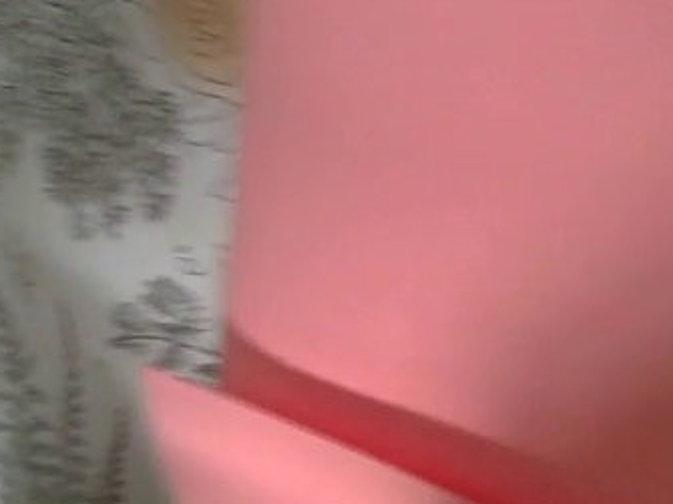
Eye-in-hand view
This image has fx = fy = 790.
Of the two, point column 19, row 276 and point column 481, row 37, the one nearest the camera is point column 481, row 37.
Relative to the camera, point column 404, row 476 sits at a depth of 11 cm.
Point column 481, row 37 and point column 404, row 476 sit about 6 cm from each other.
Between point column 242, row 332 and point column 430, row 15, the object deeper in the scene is point column 242, row 332.
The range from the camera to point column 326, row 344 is 12 cm.
